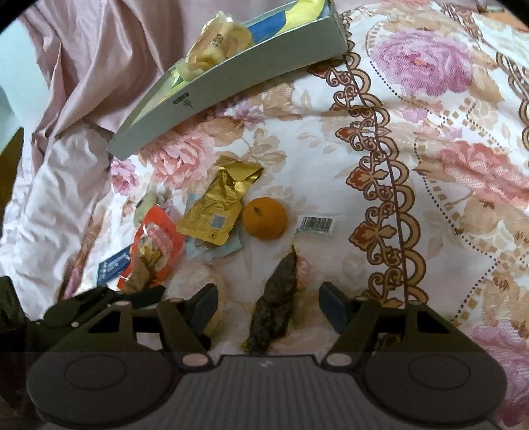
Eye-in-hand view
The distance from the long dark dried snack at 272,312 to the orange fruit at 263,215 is 7.5 cm.
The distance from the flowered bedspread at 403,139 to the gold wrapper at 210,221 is 18.3 cm.
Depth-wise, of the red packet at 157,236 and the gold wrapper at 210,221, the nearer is the gold wrapper.
